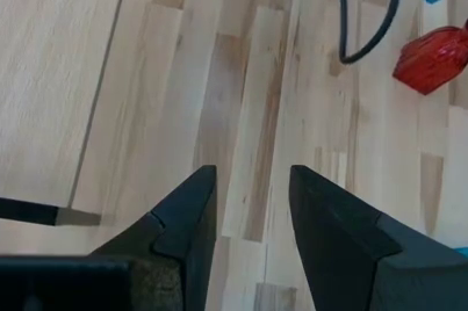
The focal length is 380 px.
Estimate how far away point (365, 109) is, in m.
0.459
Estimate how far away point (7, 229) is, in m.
0.365
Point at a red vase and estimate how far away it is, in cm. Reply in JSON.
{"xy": [437, 55], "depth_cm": 42.4}
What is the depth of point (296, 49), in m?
0.466
